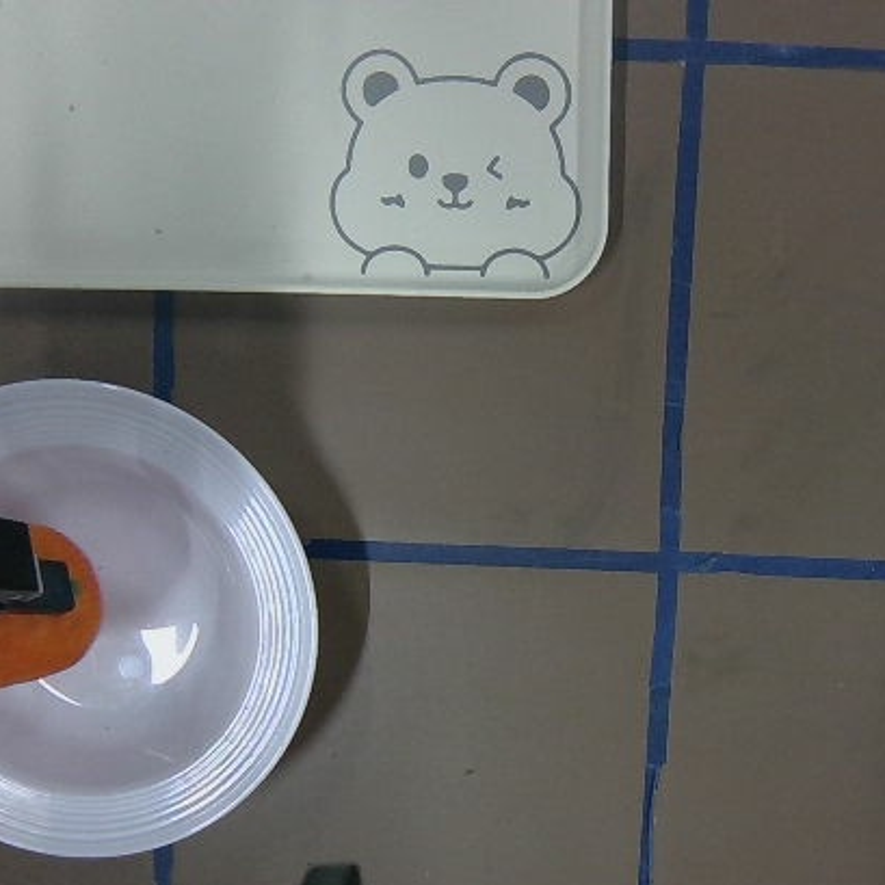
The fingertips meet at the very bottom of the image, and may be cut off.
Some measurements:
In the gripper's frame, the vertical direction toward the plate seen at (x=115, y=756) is down.
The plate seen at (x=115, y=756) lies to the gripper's left.
